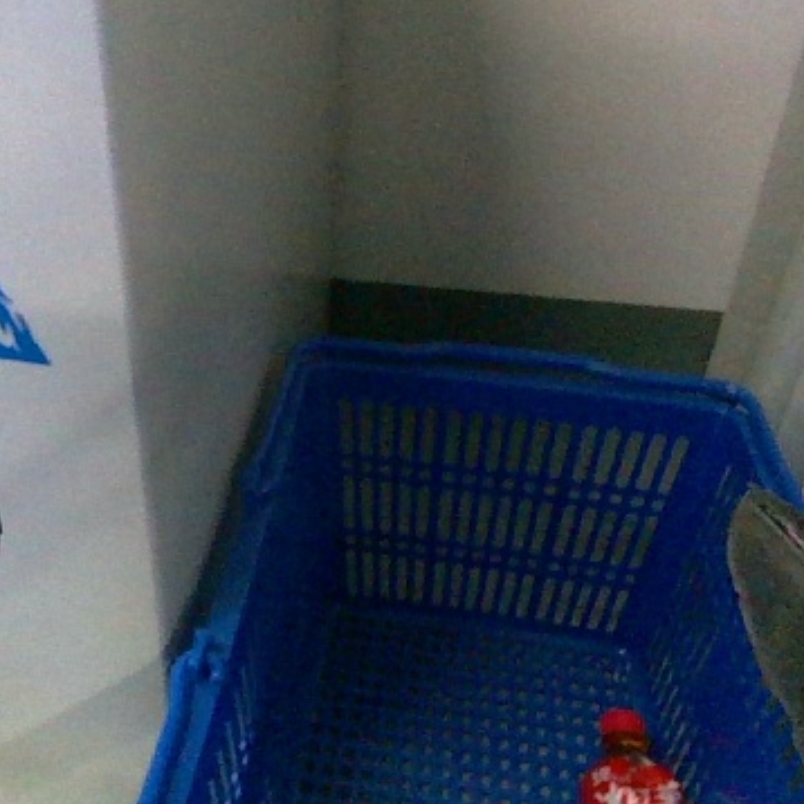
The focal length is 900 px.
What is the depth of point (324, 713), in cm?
69.8
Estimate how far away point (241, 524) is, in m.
0.519
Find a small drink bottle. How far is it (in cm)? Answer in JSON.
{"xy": [641, 802], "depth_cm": 58.5}
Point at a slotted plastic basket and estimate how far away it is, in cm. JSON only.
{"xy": [508, 490], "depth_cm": 68.9}
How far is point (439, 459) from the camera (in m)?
0.683
